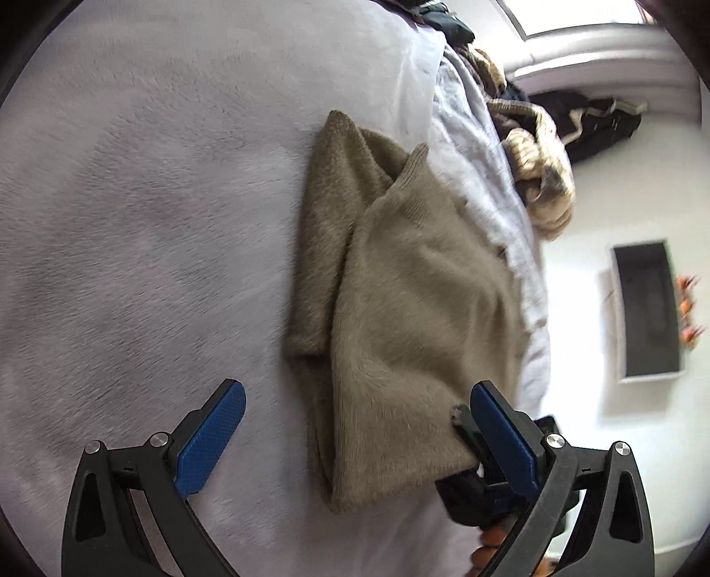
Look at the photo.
- range the spot at (446, 441) to the pale lilac plush blanket seen at (155, 222) (centimetres): 20
- range the spot at (339, 144) to the spot at (356, 295) (centimetres): 9
- range the spot at (584, 237) to the spot at (484, 302) (centimetres): 138
- range the spot at (341, 434) to the spot at (373, 198) (centimetres): 14
- measured depth of the pale lilac plush blanket seen at (155, 222) (centimetres): 9
